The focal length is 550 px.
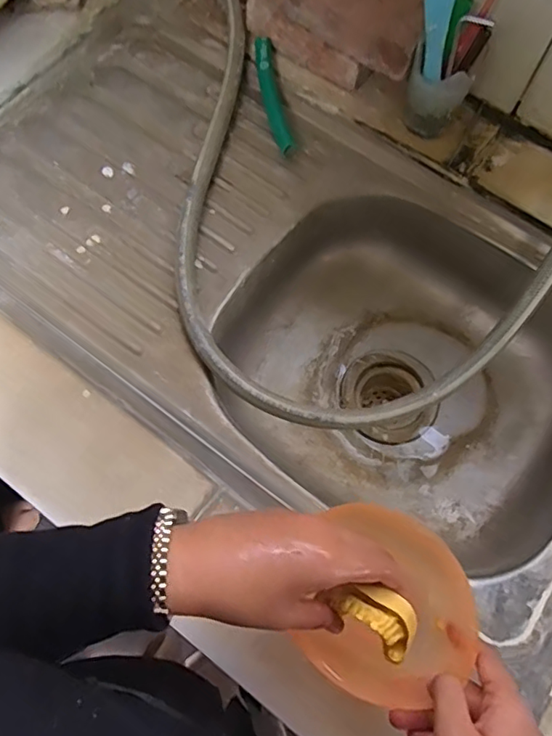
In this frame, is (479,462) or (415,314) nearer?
(479,462)

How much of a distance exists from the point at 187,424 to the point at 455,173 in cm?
37.8

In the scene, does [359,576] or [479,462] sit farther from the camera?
[479,462]

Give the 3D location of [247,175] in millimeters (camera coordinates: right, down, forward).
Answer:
(-30, -199, 569)

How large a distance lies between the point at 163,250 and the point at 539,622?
454 millimetres

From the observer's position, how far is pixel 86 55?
2.017 feet

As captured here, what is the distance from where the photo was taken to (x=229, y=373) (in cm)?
47.7

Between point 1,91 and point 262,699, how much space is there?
2.108ft

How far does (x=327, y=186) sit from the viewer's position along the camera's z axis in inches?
22.56

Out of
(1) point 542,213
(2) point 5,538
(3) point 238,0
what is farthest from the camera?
(3) point 238,0

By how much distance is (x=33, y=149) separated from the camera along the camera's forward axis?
1.886 feet

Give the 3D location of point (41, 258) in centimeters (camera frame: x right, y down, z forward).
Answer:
(-22.4, -10.4, 52.5)

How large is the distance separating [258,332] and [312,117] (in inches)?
9.72

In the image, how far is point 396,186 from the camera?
0.570 meters

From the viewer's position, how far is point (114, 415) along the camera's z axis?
0.466 m

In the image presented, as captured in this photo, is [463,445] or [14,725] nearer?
[14,725]

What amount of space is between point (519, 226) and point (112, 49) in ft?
1.601

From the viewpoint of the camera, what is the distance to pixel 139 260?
0.533 meters

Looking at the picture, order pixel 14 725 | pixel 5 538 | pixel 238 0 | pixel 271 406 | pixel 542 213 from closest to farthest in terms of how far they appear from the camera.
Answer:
1. pixel 14 725
2. pixel 5 538
3. pixel 271 406
4. pixel 542 213
5. pixel 238 0

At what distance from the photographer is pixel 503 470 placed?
1.881 ft

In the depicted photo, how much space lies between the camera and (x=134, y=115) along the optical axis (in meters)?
0.596

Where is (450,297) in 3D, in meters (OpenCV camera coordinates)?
(0.205, -0.083, 0.648)

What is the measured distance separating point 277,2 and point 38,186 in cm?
32.2
